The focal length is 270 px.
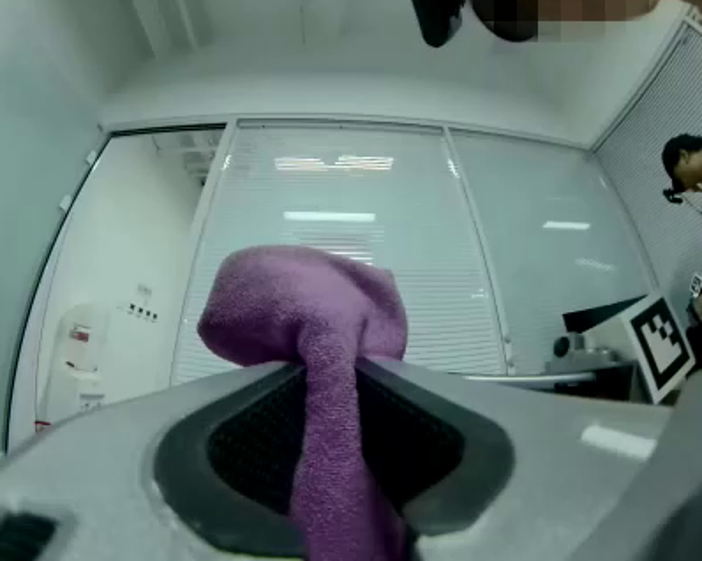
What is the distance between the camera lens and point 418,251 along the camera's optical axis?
3.678 ft

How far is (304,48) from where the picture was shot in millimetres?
1583

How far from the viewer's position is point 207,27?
143.9 cm

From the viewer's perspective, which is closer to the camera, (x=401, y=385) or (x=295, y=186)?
(x=401, y=385)

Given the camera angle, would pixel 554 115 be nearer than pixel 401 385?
No

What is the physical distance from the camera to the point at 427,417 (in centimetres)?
7.4

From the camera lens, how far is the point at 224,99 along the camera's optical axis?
130.6 centimetres

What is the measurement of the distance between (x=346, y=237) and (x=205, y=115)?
115.8 cm

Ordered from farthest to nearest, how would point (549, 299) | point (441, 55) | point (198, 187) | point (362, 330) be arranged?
point (198, 187)
point (441, 55)
point (549, 299)
point (362, 330)

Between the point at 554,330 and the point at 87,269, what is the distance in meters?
2.850

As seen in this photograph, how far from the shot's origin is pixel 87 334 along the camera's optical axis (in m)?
1.352

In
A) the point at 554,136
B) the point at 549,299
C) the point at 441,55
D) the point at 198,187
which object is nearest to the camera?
the point at 549,299

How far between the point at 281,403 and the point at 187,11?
2763 millimetres

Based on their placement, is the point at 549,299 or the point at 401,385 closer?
the point at 401,385

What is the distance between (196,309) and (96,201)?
5.180ft

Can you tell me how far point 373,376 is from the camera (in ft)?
0.332

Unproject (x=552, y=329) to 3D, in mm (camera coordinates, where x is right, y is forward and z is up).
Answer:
(890, 1059, -243)

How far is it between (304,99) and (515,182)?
1352 mm

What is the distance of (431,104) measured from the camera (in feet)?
4.772

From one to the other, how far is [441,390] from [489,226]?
131.8 cm

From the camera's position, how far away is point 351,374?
108 mm

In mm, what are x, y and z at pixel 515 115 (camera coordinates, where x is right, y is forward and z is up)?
(1223, 1533, 1128)

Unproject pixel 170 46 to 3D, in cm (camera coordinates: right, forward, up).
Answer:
(-154.9, 142.6, 195.6)
